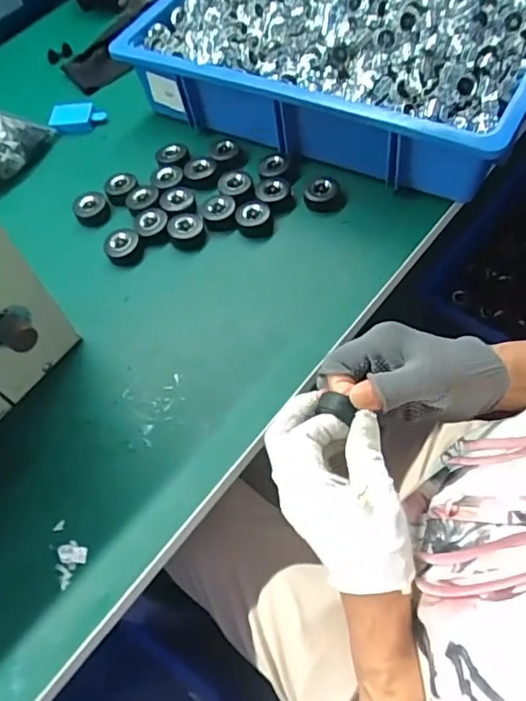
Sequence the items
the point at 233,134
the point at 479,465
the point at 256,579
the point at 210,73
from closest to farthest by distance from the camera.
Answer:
the point at 479,465 → the point at 256,579 → the point at 210,73 → the point at 233,134

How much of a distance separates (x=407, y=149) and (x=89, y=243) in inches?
12.92

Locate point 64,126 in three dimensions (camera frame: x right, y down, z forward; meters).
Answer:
(-0.243, -0.274, 0.678)

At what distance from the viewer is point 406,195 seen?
1.850 ft

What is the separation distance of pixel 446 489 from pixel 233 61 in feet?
1.587

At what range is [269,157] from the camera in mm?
613

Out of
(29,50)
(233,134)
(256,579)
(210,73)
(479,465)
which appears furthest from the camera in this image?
(29,50)

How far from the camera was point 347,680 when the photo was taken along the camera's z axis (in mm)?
438

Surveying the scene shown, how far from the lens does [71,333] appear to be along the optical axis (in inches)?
20.26

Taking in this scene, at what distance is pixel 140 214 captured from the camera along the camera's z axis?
0.588 m

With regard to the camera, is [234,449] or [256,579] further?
[256,579]

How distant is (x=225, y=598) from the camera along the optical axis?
1.638 feet

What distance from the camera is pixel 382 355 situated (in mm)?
407

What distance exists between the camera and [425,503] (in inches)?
19.15

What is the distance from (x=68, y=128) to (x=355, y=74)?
35.3cm

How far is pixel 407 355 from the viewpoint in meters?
0.403

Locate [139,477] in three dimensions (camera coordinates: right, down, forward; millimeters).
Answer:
(-101, 103, 449)

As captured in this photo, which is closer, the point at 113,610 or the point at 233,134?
the point at 113,610

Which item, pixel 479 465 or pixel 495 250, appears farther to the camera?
pixel 495 250

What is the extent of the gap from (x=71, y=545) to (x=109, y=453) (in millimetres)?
76

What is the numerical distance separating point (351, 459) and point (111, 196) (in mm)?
400

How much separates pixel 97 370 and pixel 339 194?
297mm

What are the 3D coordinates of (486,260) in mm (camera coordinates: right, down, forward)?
(325, -131, 804)
